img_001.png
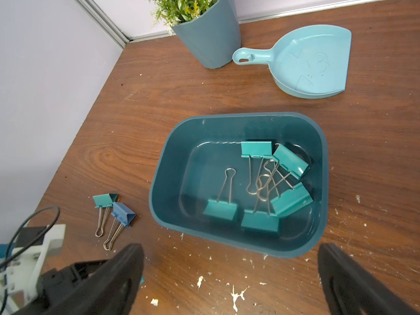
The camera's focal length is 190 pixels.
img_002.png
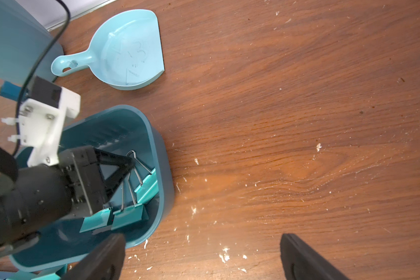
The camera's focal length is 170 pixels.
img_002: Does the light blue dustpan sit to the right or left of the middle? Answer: left
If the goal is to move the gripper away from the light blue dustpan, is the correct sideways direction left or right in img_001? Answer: left
